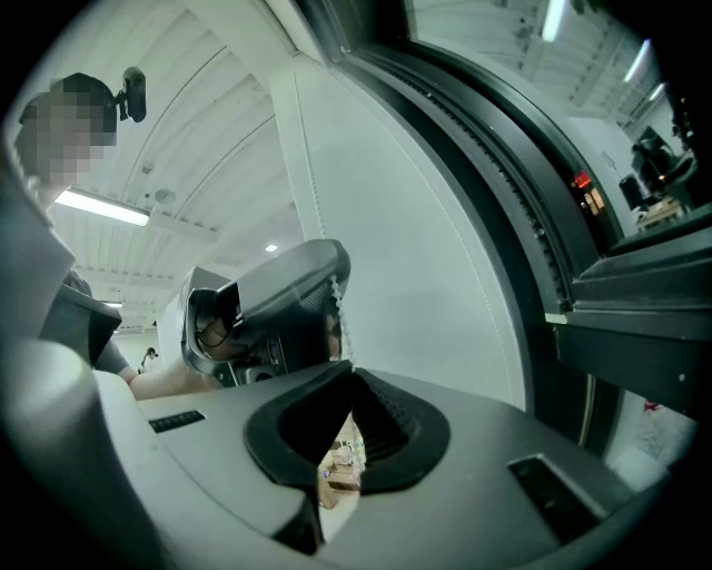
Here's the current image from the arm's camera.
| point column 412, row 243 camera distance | 8.7 inches |
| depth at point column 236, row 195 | 60.0 inches |
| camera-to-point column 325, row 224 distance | 10.4 inches |
